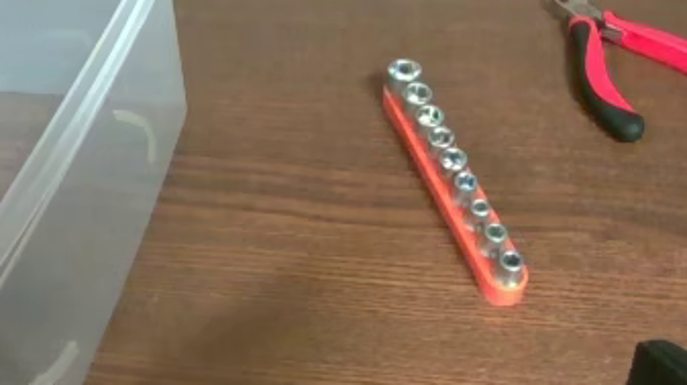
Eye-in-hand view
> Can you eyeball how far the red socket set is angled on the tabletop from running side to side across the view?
74 deg
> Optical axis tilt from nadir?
38 deg
